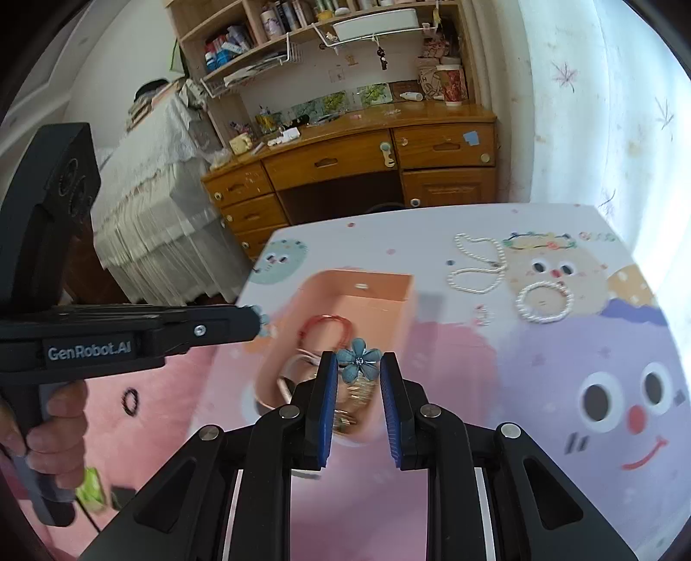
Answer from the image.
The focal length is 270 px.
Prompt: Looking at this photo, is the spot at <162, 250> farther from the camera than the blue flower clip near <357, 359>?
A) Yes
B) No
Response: A

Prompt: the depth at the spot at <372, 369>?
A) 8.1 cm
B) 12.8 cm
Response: B

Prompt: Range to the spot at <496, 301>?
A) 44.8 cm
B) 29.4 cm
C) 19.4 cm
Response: B

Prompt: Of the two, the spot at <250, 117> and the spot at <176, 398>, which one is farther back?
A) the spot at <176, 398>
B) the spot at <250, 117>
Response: B

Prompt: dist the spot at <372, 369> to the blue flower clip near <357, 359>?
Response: 0.9 cm

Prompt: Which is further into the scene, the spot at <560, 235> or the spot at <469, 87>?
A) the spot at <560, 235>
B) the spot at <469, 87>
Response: B

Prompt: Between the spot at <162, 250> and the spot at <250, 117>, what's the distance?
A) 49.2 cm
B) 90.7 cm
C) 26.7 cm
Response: B

